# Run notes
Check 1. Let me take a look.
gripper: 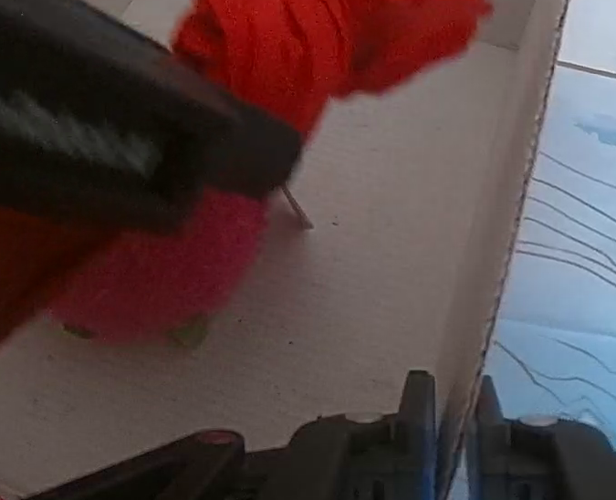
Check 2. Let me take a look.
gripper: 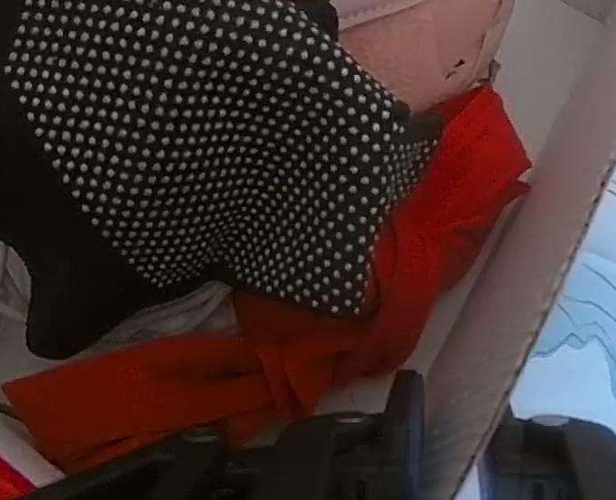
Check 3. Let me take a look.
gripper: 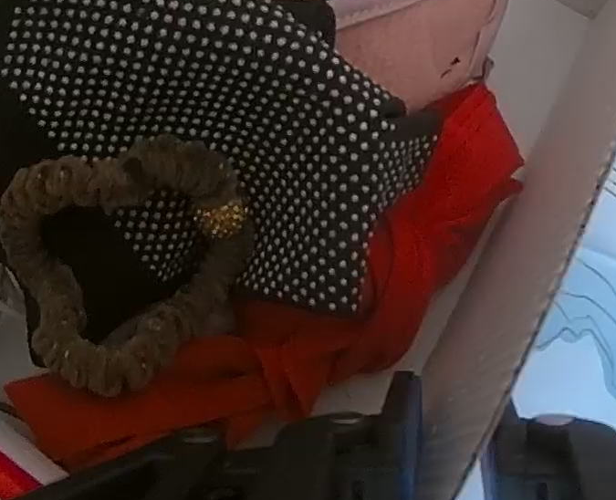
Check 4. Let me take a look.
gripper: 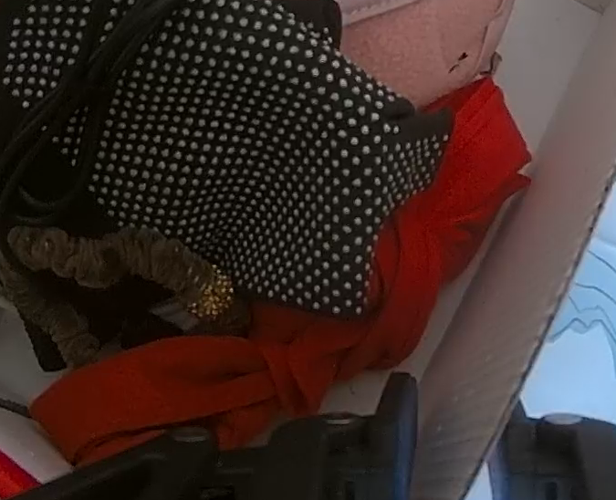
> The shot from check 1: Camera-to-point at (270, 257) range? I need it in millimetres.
265
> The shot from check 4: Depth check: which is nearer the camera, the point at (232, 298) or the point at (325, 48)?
point at (325, 48)
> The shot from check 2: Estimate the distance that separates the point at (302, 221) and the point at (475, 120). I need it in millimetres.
80
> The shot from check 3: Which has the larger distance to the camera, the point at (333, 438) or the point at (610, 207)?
point at (610, 207)
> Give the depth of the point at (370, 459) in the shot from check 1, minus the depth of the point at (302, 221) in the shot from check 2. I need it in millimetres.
-75
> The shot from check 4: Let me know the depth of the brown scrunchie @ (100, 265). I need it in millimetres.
174
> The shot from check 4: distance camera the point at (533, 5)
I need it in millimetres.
282
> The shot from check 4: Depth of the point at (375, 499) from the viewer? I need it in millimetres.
93
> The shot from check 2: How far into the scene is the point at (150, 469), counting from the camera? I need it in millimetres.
84
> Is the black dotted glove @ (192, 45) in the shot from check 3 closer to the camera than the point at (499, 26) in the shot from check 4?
yes
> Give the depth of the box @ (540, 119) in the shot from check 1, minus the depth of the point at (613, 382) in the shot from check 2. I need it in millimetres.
-61
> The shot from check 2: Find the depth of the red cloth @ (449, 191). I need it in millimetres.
210
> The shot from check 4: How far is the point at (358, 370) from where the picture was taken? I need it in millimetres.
207
